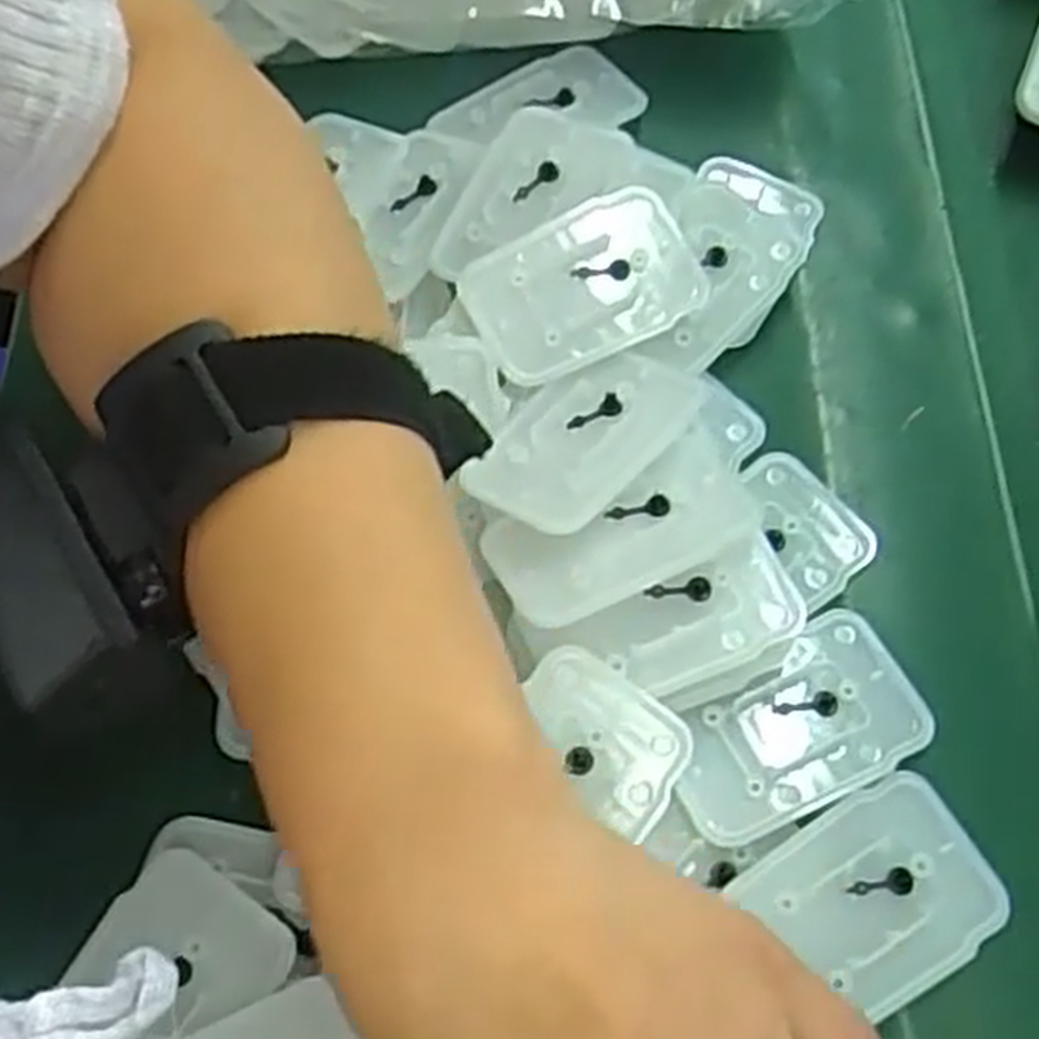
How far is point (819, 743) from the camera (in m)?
0.294
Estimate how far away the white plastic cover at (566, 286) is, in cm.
34.6
